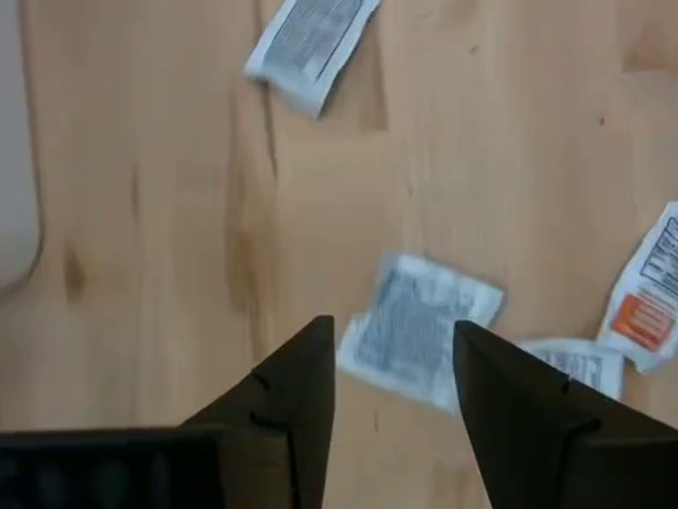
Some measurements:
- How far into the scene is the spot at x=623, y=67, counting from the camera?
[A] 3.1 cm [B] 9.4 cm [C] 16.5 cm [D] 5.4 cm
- C
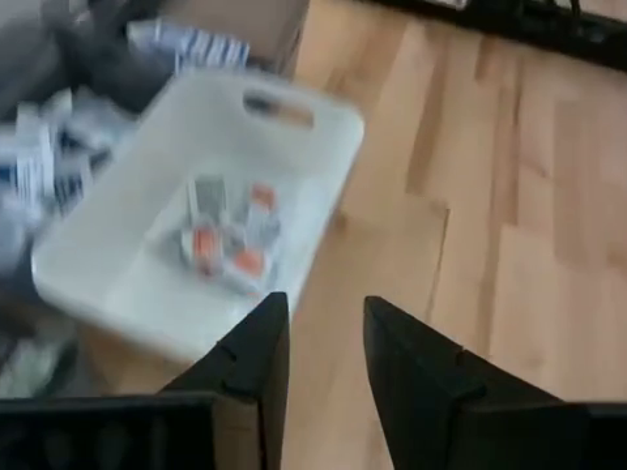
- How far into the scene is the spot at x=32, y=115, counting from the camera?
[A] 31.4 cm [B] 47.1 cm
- A
